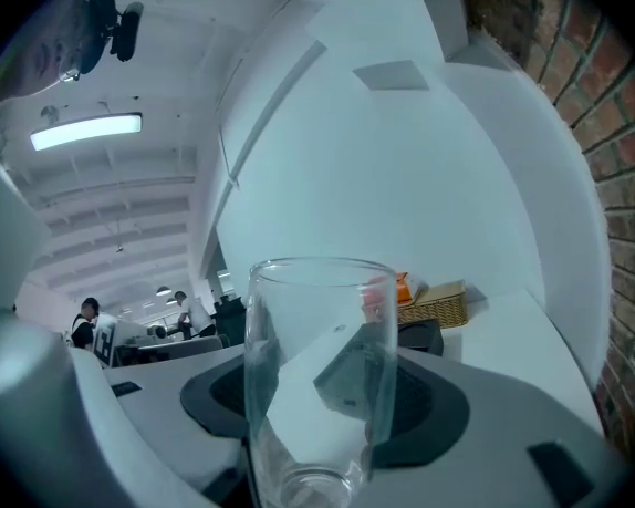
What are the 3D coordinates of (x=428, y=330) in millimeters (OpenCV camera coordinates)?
(250, 173, 314)

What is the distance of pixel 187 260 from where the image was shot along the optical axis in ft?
15.451

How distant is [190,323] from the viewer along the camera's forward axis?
2.071m

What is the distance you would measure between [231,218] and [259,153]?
31.11 inches

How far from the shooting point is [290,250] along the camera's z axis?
100.5cm

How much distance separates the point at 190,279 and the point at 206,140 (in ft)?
15.344

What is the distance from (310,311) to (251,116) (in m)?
1.442

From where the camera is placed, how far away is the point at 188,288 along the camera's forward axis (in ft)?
15.219

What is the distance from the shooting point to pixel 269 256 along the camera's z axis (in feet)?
3.905

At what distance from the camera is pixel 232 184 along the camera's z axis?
54.88 inches

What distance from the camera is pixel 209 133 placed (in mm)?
1626

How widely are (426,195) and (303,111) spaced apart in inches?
29.74

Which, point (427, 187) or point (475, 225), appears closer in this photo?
point (475, 225)

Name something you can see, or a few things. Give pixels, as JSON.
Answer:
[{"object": "clear glass cup", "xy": [320, 393]}]

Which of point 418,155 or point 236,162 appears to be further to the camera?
point 236,162

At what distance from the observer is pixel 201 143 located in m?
1.882

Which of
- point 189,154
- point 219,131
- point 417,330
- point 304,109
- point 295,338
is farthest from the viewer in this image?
point 189,154

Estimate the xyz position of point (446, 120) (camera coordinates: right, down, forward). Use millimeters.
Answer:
(397, -421, 355)
